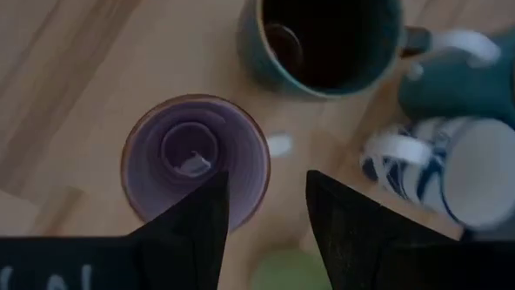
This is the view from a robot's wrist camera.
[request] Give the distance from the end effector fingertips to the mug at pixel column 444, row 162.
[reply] approximately 6.4 inches
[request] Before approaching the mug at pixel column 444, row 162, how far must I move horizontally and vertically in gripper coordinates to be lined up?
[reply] right 5.3 inches and down 1.3 inches
